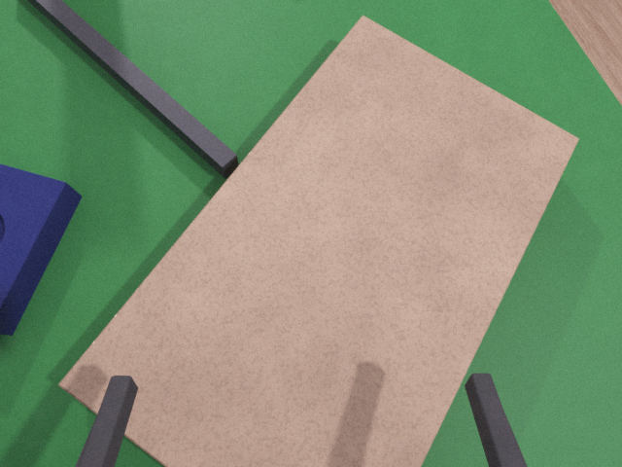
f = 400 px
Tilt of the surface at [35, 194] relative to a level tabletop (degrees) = 0
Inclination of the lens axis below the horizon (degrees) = 71
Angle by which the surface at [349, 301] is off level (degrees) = 0
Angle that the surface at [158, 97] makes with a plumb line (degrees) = 90
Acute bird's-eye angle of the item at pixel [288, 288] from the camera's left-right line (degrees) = 57
